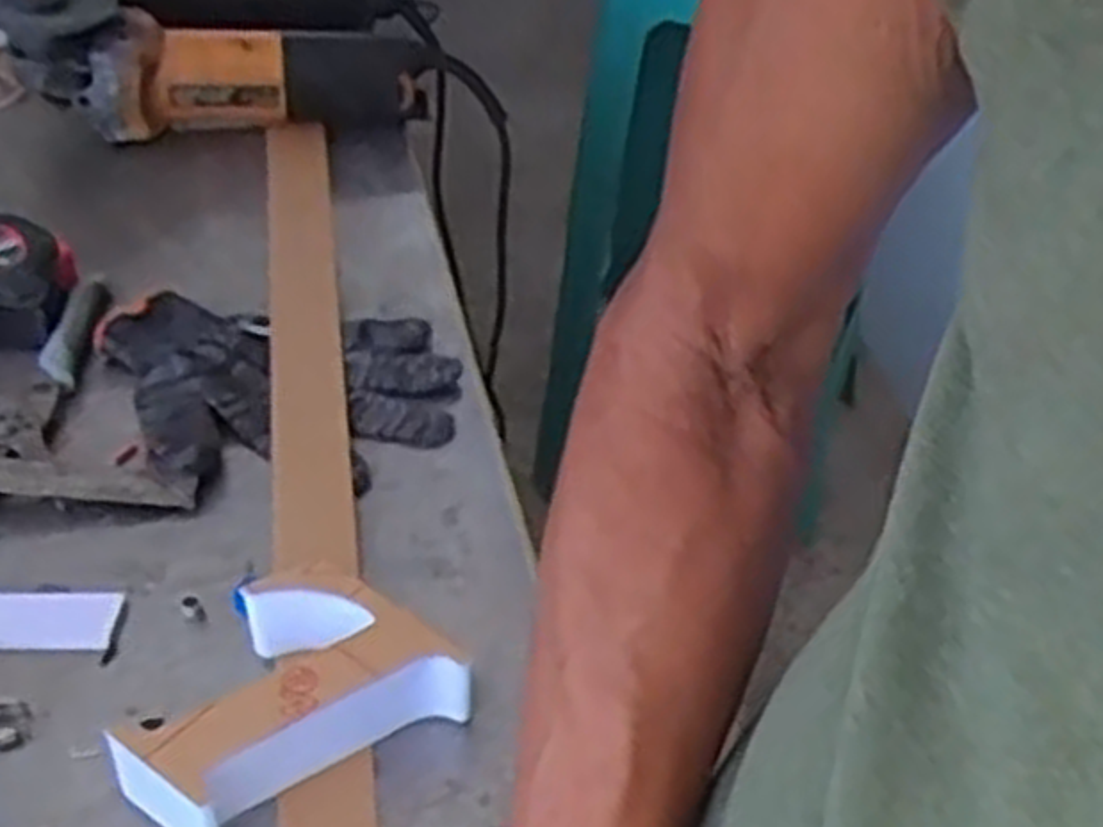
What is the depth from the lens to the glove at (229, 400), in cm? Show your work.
Opposite edges: (97, 352), (459, 393)
Real span across the view ≈ 19.6 cm
Apparent span = √((459 - 97)² + (393 - 352)²) = 364 px
Focal length ≈ 1370 px
Depth = focal length × real span / apparent span = 1370 × 19.6 / 364 = 73.8 cm
